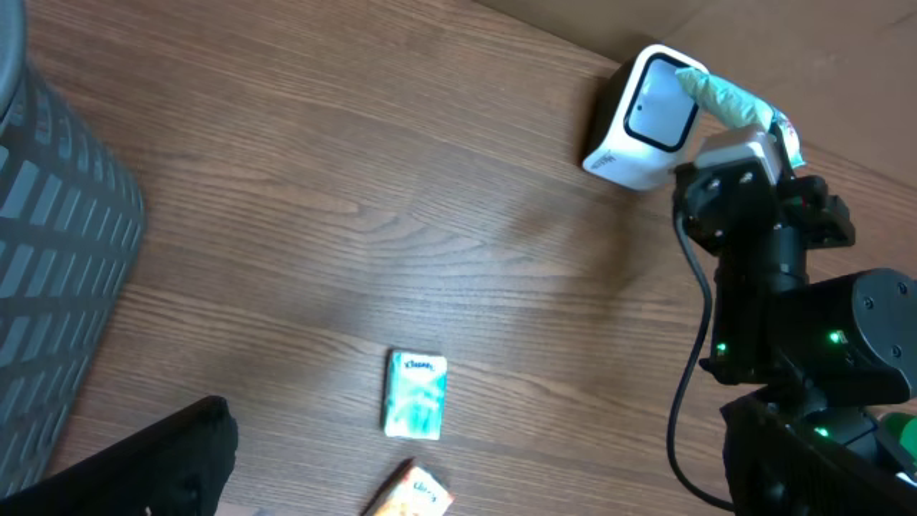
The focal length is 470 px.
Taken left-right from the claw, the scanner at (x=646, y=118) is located 18.4 centimetres to the right.
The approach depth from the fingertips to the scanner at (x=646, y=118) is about 40.5 centimetres.
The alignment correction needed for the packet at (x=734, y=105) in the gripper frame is 23.2 centimetres to the right and 1.8 centimetres up.
